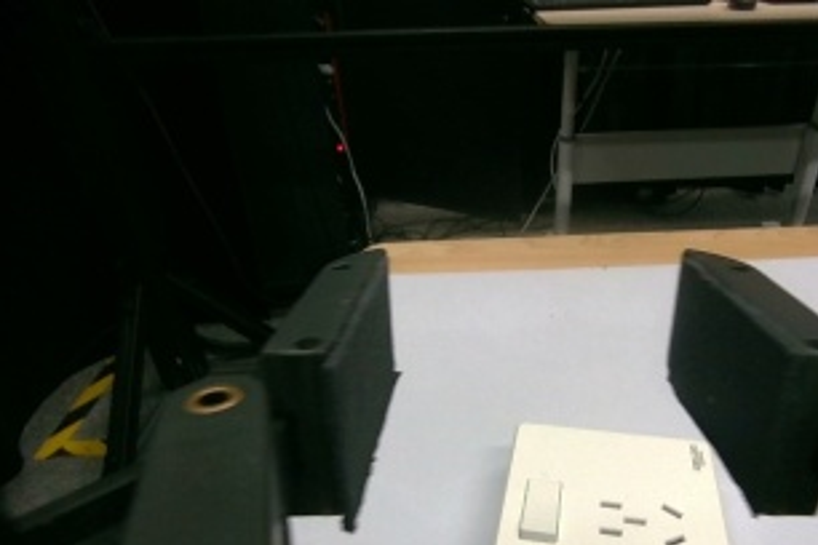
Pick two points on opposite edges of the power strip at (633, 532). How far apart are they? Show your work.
Physical span ≈ 8.3 cm
Edge pixels: (498, 532), (725, 532)
Apparent span = 725 − 498 = 227 px
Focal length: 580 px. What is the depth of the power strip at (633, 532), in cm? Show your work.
Distance = focal length × physical span / apparent span = 580 × 8.3 / 227 = 21.2 cm
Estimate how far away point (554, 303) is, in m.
0.40
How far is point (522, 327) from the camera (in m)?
0.37
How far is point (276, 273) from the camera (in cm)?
144.9
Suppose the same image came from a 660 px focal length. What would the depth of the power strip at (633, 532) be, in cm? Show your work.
Distance = focal length × physical span / apparent span = 660 × 8.3 / 227 = 24.1 cm
